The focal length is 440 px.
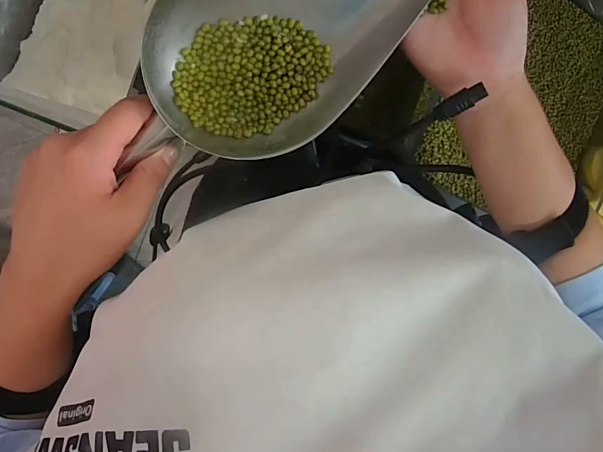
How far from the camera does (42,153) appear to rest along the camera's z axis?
184 mm

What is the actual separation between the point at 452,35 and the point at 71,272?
24.5 cm

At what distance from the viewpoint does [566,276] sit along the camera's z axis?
0.812ft

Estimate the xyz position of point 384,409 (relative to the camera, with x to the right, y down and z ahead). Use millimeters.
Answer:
(33, 66, 147)

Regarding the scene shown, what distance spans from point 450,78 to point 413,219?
95 mm

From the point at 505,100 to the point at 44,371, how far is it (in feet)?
1.000

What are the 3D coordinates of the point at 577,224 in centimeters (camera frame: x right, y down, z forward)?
(18.4, 0.1, 24.5)

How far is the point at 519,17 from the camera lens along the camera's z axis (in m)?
0.207

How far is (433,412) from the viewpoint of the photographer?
0.147m

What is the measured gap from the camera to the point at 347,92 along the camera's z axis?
24.4 centimetres

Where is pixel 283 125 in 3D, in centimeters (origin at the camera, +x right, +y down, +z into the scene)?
(-1.0, -6.1, 26.0)

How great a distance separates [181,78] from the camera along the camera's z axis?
23.9 cm

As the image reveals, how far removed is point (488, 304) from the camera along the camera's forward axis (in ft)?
0.529

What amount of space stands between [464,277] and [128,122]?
0.173 meters

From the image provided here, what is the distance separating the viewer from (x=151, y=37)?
209 mm

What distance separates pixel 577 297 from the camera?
242 mm
